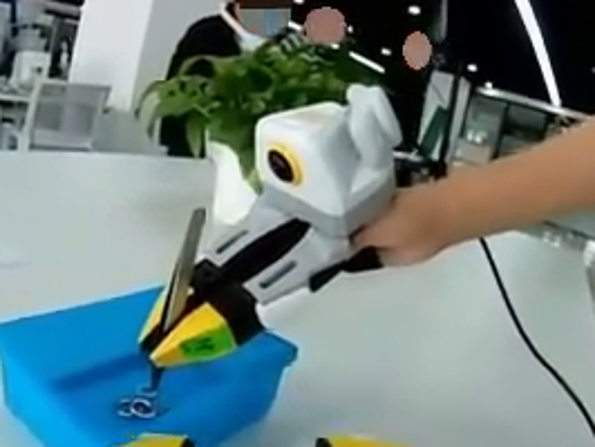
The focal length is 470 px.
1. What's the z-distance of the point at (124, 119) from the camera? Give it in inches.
117.1 inches.
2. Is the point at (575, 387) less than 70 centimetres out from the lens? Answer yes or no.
Yes.
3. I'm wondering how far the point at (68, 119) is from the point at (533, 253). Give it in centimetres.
240.9 centimetres.
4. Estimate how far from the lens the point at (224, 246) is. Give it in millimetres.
304 millimetres.
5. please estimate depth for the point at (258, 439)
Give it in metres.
0.284 metres.
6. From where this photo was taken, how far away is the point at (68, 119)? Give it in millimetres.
2426 millimetres.
